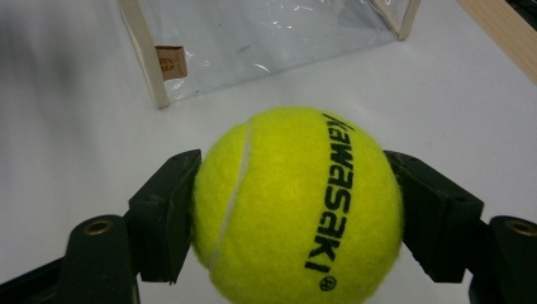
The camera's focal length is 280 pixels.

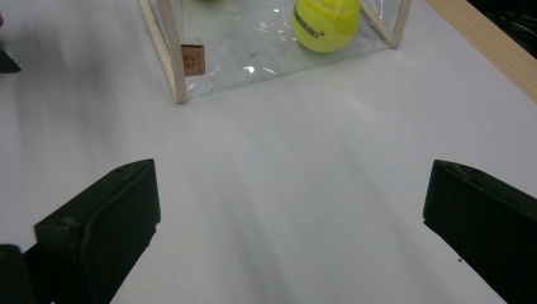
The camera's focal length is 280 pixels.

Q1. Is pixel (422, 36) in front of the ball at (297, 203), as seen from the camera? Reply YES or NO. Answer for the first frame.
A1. NO

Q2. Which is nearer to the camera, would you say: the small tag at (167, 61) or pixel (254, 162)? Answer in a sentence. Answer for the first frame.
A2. Pixel (254, 162) is in front.

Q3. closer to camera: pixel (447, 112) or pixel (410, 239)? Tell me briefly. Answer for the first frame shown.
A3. Closer: pixel (410, 239)

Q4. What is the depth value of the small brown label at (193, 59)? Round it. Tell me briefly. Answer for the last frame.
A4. 22 centimetres, roughly.

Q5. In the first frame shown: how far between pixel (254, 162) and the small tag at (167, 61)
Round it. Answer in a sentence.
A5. The distance is about 15 centimetres.

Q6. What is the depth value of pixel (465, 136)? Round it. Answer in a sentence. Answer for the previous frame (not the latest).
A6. The depth is 24 centimetres.

